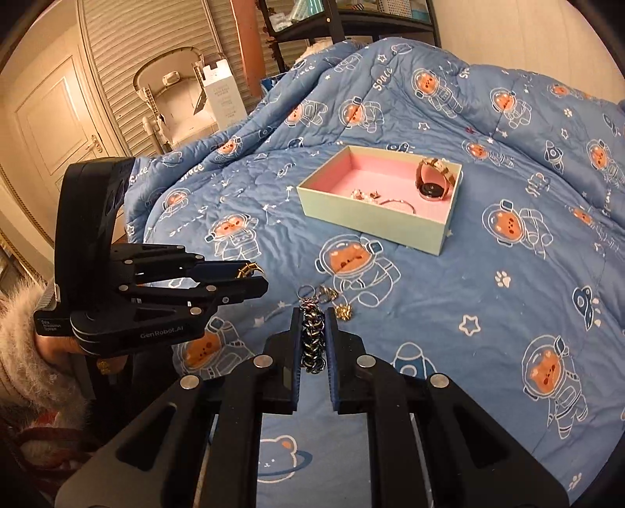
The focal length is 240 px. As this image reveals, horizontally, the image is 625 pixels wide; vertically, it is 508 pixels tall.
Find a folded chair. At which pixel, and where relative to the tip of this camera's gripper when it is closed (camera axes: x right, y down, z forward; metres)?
(171, 97), offset (-0.905, -1.031, 0.985)

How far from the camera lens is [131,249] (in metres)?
0.164

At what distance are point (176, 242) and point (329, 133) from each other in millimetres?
410

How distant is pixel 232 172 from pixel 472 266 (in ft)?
1.699

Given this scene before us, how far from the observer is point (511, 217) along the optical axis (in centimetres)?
24.1

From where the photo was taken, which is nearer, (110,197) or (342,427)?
(110,197)

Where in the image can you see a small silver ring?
(323, 294)

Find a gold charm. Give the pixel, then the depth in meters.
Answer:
[344, 311], 0.225 meters

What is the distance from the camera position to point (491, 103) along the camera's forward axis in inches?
12.86

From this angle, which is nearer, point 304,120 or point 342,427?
point 342,427

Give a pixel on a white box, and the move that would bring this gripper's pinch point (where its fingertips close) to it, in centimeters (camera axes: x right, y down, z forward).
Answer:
[224,97], offset (-31.0, -58.2, 55.4)

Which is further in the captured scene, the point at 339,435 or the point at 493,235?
the point at 493,235

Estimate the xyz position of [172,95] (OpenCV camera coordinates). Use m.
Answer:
(-0.897, -1.007, 1.111)

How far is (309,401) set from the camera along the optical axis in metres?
0.167

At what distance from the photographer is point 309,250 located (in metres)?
0.295

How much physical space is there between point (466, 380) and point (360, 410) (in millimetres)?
150

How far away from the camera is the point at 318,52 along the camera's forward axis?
55.1 centimetres

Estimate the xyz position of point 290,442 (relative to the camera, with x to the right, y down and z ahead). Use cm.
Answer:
(-1.7, 14.8, 14.3)

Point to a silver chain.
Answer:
(312, 335)

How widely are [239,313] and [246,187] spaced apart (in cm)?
29.5

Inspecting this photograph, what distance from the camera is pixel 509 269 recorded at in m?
0.201

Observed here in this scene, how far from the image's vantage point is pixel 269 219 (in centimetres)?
36.1

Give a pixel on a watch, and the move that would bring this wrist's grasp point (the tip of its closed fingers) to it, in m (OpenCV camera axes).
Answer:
(434, 183), offset (0.189, -0.143, 0.199)
